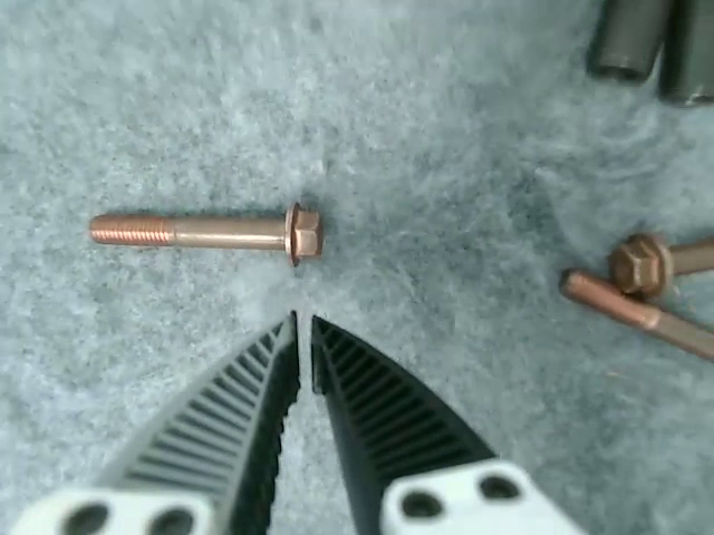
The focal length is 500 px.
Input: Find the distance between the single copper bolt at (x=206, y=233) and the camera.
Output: approx. 15.9 centimeters
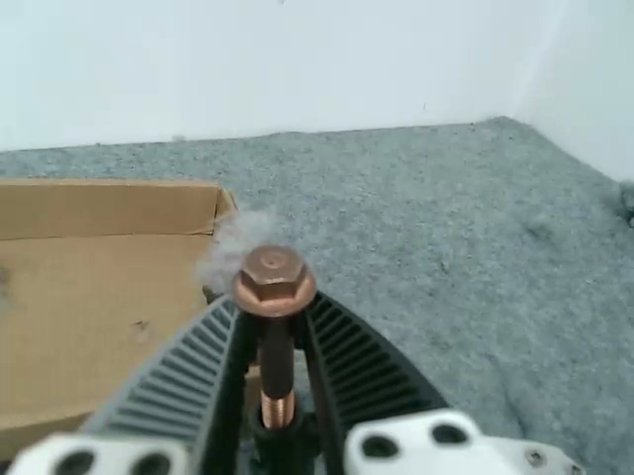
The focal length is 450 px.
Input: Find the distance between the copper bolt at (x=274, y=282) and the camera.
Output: approx. 11.1 centimeters
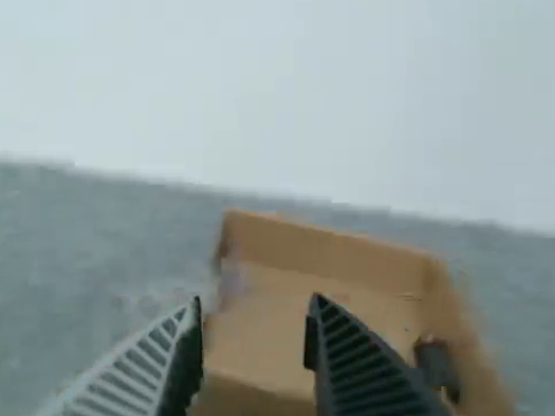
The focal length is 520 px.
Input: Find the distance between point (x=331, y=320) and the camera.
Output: approx. 11.3 centimeters
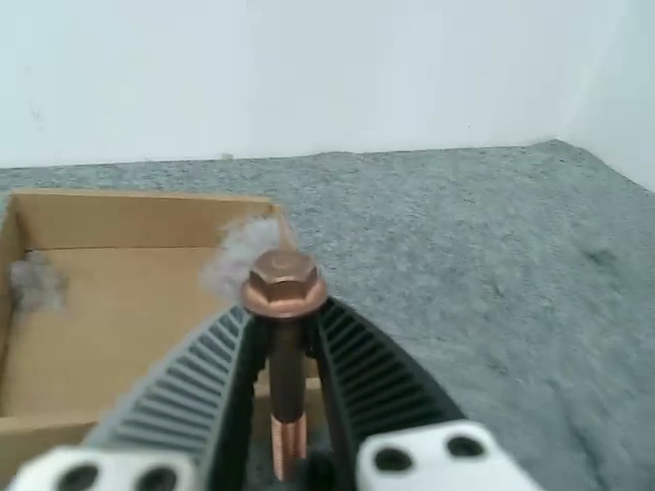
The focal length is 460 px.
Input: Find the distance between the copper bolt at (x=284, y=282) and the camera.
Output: approx. 11.6 centimeters
